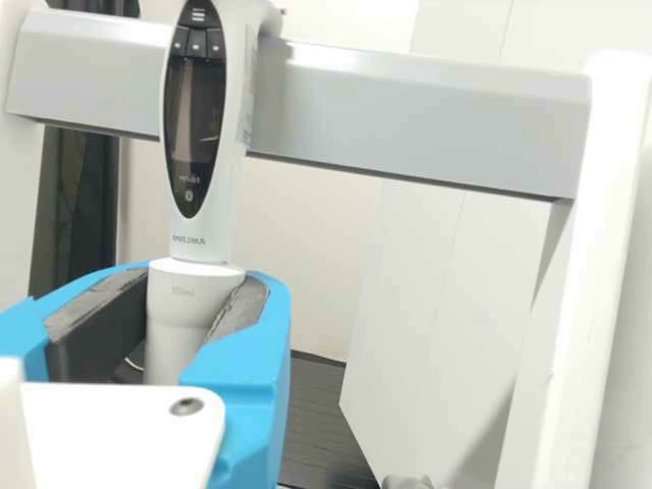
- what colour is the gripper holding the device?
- the gripper is bright blue with dark pads.
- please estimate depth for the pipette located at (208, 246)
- Approximately 4.7 in.
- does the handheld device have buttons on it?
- yes, there are some buttons near its top.
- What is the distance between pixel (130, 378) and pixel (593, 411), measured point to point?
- Approximately 29.4 in.
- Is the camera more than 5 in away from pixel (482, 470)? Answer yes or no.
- Yes.
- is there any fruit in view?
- no, there isn't any fruit in view.
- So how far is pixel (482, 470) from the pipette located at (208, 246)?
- Approximately 9.5 in.
